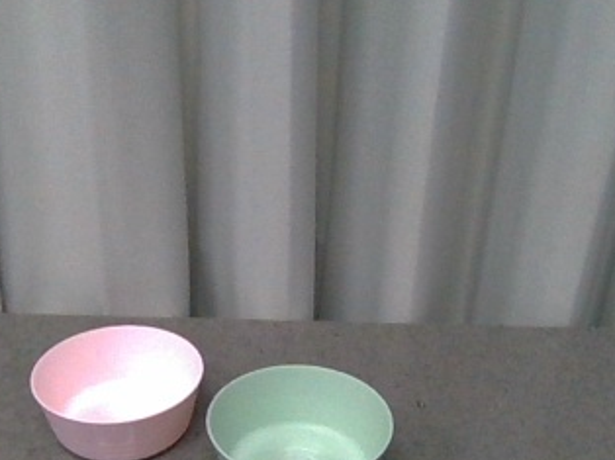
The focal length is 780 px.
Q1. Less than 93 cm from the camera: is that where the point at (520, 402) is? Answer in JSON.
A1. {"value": true}

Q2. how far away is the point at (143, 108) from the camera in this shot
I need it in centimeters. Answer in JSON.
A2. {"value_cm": 62.2}

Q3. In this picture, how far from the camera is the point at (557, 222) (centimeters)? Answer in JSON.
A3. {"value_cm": 69.3}

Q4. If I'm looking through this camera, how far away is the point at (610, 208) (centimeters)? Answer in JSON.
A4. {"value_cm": 68.0}

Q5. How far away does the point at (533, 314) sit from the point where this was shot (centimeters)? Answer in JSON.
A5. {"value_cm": 73.2}

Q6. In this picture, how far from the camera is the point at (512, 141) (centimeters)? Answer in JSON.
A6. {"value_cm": 69.0}

